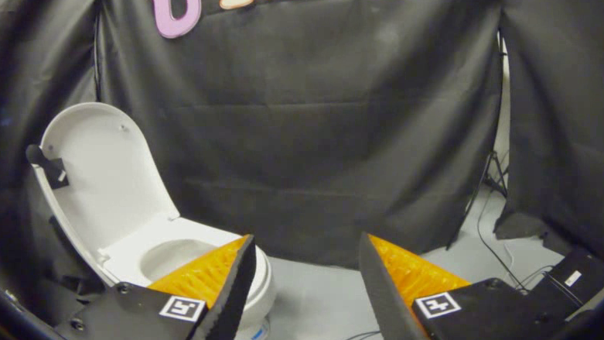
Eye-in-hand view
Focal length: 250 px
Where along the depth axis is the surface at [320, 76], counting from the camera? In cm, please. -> Approximately 68.5cm.
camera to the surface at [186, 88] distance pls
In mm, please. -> 832mm.
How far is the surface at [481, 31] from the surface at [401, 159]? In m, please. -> My estimate is 0.543m.
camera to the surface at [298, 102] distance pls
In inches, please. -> Estimated at 29.4in.
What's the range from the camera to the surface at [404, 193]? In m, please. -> That's 0.783m.
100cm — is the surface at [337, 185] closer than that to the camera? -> Yes.
